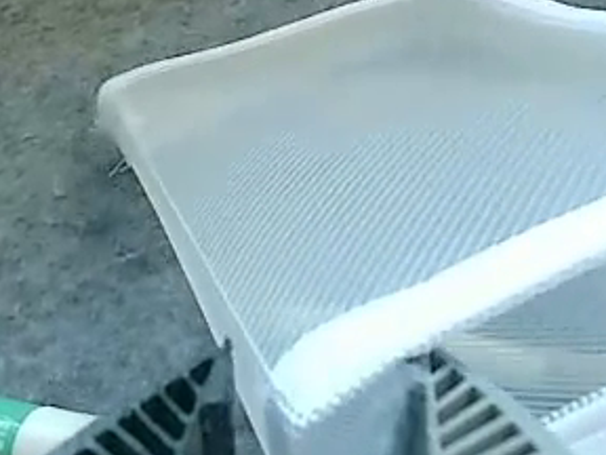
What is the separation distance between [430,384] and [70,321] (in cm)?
18.8

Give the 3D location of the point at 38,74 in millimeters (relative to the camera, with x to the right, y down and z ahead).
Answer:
(-110, -64, 392)

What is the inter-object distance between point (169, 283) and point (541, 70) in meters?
0.129

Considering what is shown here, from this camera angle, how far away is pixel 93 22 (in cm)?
41.4

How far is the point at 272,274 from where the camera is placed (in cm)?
25.3

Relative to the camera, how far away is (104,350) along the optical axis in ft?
0.899

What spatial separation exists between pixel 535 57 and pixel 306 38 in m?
0.076

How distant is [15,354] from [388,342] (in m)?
0.180

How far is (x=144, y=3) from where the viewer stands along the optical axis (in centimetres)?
41.7

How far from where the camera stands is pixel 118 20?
0.410 m

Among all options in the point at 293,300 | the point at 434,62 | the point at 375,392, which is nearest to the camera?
the point at 375,392

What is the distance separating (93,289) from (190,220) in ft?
0.134

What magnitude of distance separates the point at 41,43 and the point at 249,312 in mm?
222

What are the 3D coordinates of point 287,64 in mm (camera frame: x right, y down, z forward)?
(-5, -56, 326)

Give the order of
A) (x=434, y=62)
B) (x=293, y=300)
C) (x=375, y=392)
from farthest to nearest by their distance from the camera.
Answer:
(x=434, y=62) > (x=293, y=300) > (x=375, y=392)

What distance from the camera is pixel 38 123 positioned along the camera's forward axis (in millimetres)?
364

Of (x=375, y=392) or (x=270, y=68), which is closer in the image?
(x=375, y=392)

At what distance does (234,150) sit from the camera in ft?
1.000

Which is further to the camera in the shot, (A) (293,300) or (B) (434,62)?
(B) (434,62)

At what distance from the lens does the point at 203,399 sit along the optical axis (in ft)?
0.410

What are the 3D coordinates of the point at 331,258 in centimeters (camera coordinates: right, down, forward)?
(0.8, 0.8, 25.3)

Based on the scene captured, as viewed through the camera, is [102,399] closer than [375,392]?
No

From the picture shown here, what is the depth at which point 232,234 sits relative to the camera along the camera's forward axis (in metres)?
0.271
